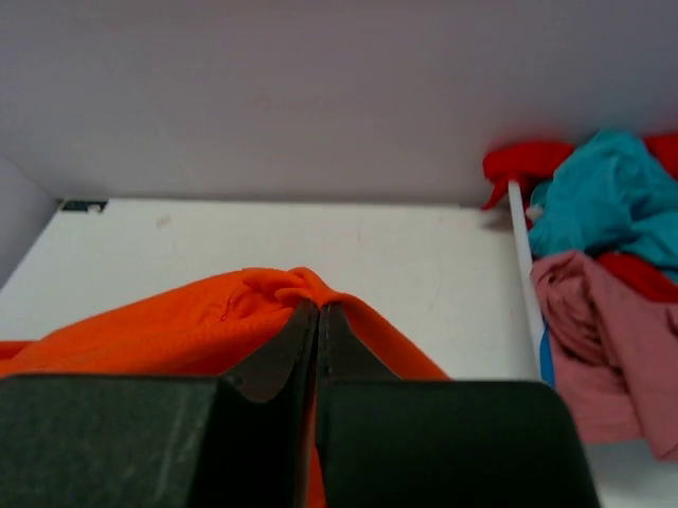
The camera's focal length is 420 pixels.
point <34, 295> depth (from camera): 733 mm
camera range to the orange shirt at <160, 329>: 178 mm
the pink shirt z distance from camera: 373 mm
